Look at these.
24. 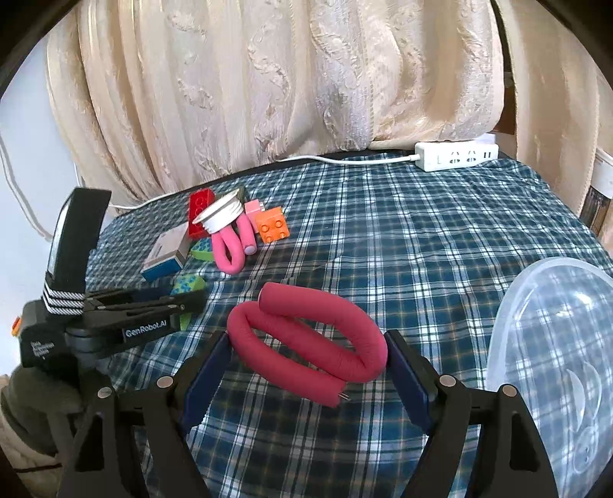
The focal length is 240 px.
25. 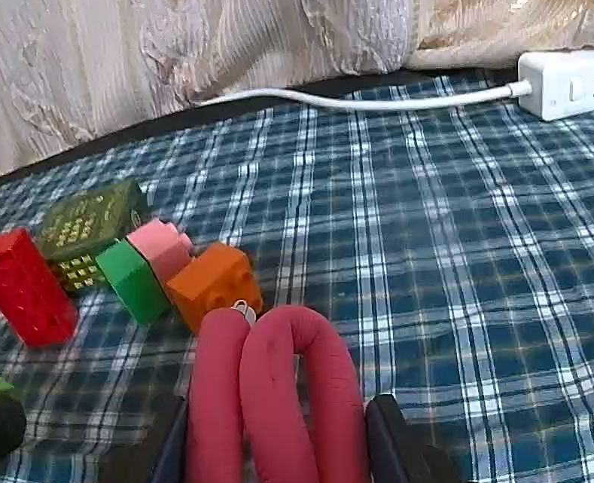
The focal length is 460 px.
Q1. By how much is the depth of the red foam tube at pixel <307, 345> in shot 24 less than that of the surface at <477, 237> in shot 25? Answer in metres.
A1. 0.11m

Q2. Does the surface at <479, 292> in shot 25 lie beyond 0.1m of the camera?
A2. yes

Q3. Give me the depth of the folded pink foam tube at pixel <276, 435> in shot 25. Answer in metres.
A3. about 0.10m

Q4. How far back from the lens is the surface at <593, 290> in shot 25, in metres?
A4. about 0.17m

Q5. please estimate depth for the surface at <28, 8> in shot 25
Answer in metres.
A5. about 0.36m

